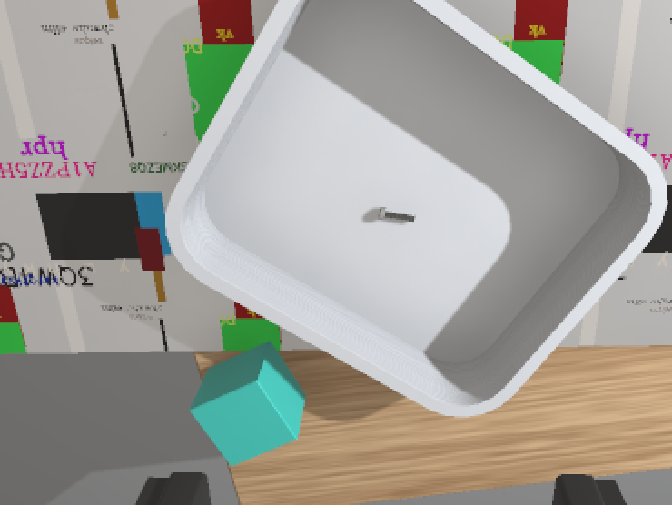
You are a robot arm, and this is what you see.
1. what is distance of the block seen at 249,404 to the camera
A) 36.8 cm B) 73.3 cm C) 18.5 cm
A
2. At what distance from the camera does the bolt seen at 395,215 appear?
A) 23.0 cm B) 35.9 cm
B
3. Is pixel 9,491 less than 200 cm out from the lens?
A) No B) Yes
B
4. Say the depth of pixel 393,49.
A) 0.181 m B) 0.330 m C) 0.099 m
B
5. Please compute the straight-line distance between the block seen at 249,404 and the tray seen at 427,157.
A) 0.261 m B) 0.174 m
B
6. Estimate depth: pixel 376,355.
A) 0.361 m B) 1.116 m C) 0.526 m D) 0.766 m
A
